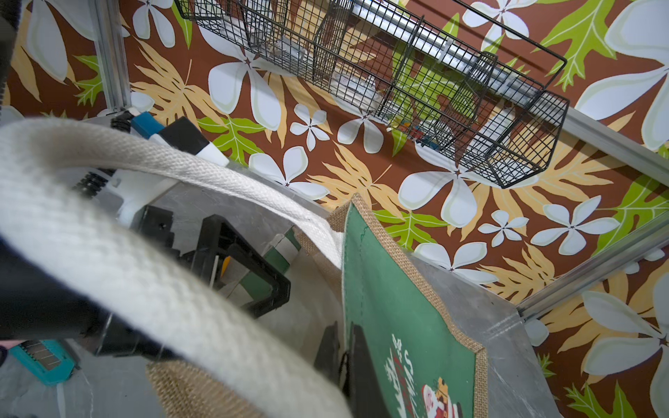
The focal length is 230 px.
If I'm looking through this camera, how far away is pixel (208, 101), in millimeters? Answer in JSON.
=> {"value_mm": 572}
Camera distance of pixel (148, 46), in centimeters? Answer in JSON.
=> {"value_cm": 53.6}
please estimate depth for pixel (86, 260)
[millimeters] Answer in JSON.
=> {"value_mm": 41}
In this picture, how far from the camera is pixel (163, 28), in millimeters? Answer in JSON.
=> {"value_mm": 508}
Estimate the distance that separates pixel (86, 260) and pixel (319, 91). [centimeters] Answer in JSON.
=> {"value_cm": 51.4}
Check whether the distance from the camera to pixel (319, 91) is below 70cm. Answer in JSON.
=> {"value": true}
